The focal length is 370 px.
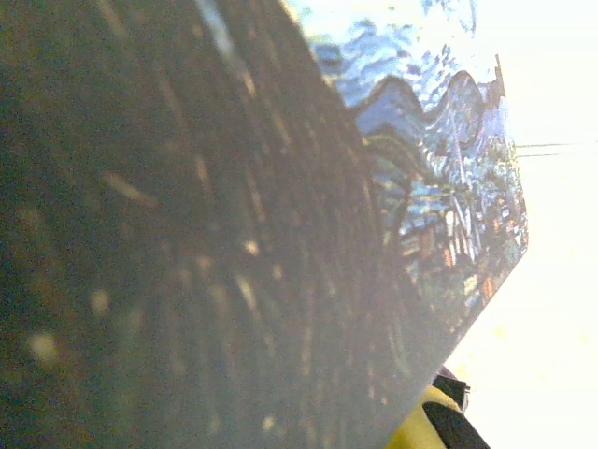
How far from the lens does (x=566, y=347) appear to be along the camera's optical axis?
599 mm

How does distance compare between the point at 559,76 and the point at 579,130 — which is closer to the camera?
the point at 559,76

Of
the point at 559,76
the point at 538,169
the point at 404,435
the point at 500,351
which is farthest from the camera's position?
the point at 538,169

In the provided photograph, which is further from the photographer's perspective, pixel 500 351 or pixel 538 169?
pixel 538 169

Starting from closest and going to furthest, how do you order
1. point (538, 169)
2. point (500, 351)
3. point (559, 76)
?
1. point (559, 76)
2. point (500, 351)
3. point (538, 169)

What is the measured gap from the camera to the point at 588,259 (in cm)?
62.6

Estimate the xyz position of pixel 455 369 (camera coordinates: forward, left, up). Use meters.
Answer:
(0.632, -0.279, -0.250)

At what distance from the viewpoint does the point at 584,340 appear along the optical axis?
0.59m

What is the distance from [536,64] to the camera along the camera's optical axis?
51.9cm

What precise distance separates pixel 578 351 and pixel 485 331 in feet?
0.45

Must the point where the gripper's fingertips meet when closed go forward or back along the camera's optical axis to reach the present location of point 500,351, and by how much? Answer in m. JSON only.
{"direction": "forward", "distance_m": 0.529}

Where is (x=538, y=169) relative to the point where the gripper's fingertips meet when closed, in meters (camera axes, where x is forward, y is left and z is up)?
(0.595, -0.461, 0.140)

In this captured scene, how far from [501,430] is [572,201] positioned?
0.42 metres

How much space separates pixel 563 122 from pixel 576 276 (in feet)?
0.88

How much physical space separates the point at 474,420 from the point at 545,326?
0.648ft

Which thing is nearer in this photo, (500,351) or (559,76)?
(559,76)

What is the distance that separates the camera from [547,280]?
63.5cm

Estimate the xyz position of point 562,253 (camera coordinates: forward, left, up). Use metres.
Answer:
(0.640, -0.471, -0.049)

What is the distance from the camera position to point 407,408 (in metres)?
0.06

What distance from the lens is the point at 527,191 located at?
26.95 inches

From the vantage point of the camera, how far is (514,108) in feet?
2.02

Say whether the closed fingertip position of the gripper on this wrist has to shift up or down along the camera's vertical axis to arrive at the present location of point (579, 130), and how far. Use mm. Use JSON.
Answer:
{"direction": "up", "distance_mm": 205}

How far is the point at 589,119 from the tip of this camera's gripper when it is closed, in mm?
765

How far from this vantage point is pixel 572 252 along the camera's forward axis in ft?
2.09

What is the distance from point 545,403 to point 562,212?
0.33 m

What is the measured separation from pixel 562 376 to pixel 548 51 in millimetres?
496

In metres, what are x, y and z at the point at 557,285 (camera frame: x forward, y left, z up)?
(0.628, -0.454, -0.104)
